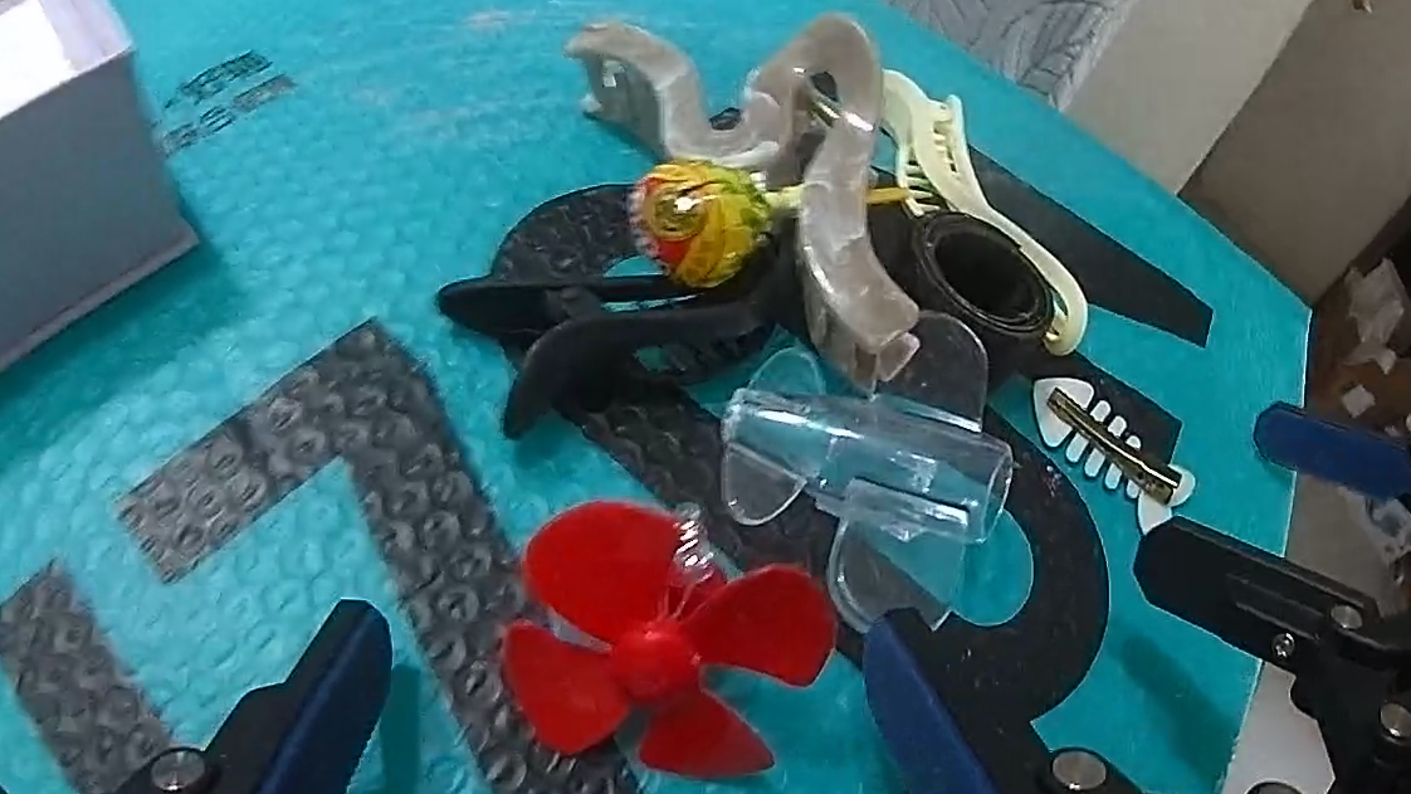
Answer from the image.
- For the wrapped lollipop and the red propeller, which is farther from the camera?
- The wrapped lollipop.
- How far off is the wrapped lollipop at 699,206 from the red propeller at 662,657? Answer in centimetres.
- 8 cm.
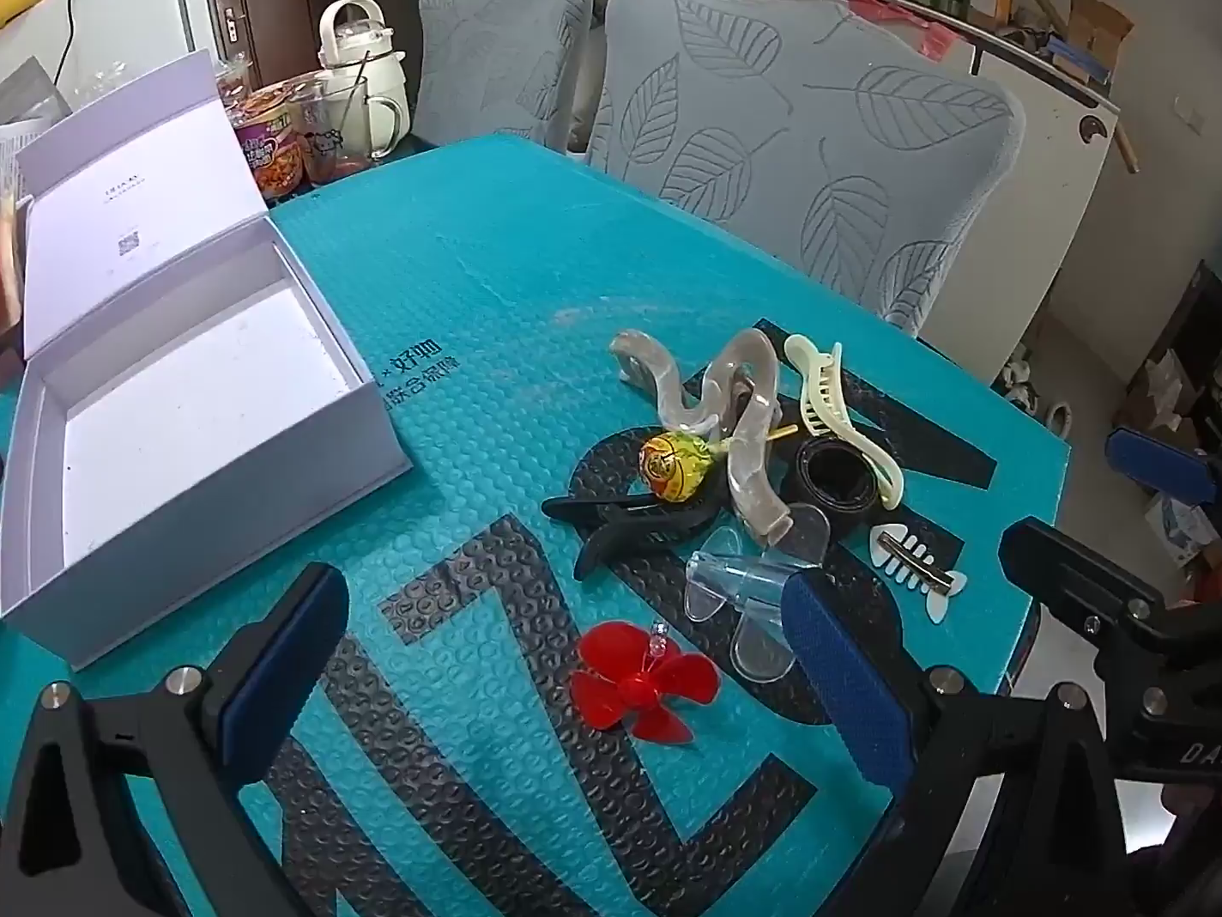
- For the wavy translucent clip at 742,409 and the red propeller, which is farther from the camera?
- The wavy translucent clip.
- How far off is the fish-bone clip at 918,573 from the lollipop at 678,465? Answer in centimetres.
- 13 cm.
